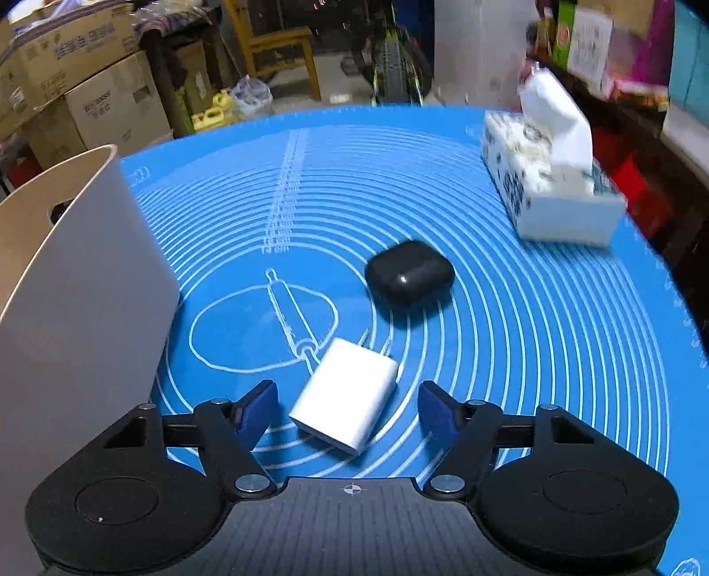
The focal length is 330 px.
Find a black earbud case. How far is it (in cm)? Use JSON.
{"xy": [409, 273], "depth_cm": 18.4}
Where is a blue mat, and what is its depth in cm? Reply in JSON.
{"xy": [531, 354], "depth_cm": 17.2}
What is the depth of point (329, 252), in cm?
23.1
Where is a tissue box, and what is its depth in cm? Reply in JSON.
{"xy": [553, 190], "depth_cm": 18.5}
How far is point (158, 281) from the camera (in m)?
0.176
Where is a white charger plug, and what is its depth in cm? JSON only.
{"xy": [348, 394], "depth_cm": 14.6}
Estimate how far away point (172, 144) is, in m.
0.393
